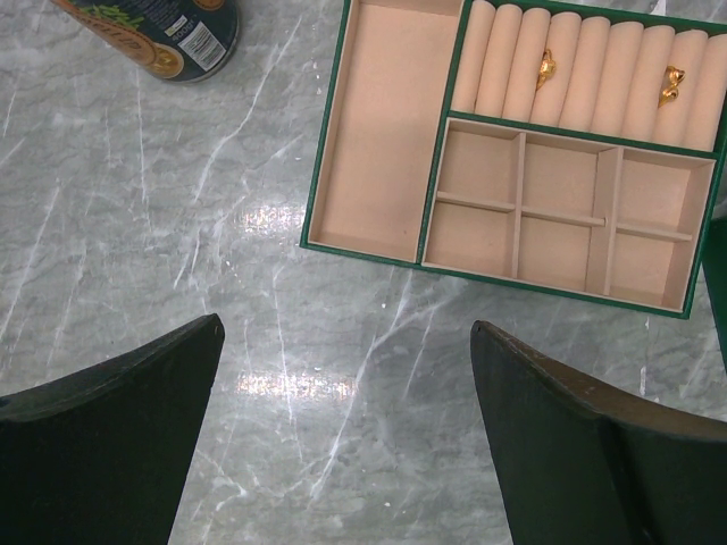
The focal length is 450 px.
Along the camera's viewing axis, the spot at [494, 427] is 0.120 m out.
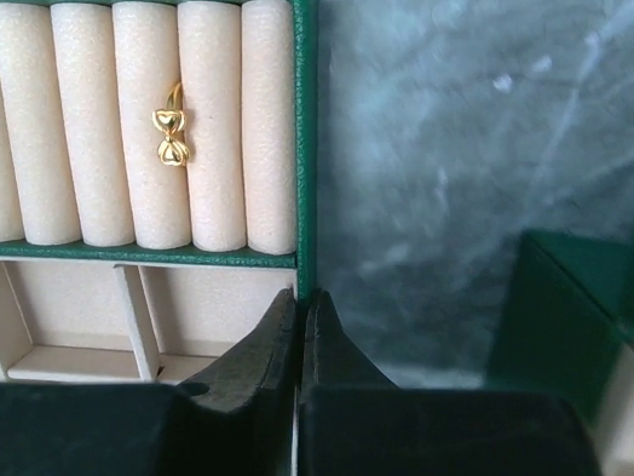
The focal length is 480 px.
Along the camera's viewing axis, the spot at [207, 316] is 0.157 m out.
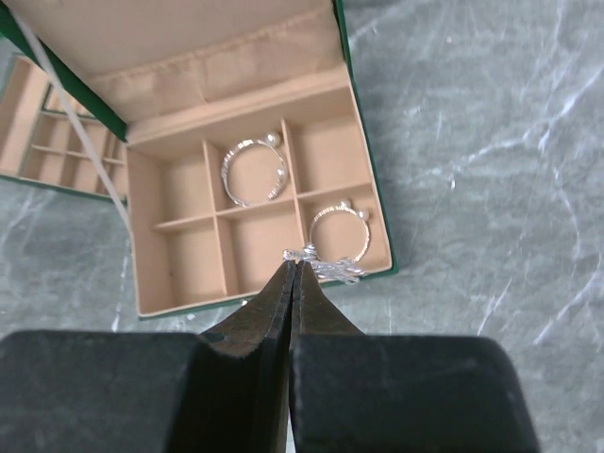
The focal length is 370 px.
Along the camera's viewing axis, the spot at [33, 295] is 0.417 m out.
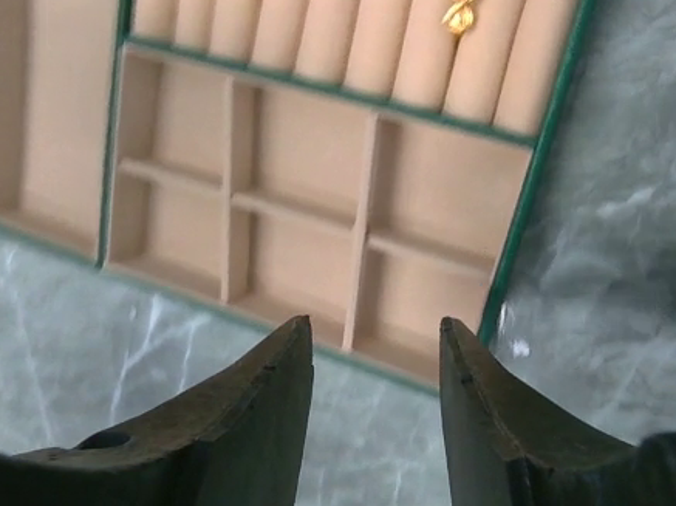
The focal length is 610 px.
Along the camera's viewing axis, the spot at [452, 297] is 0.209 m out.
